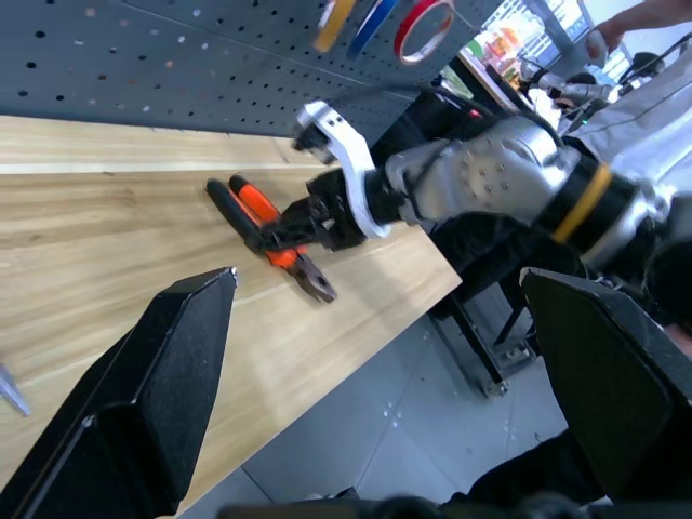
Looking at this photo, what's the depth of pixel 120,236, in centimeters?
31.2 cm
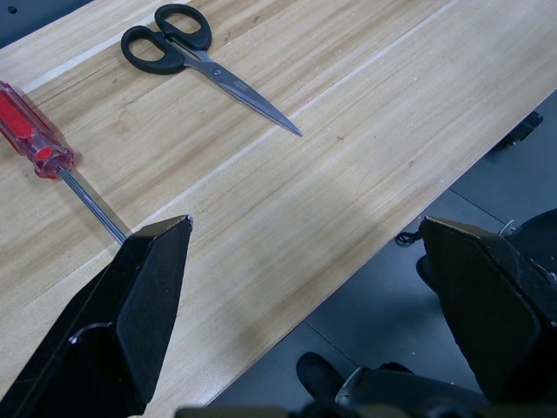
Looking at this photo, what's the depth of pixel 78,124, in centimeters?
24.8 cm
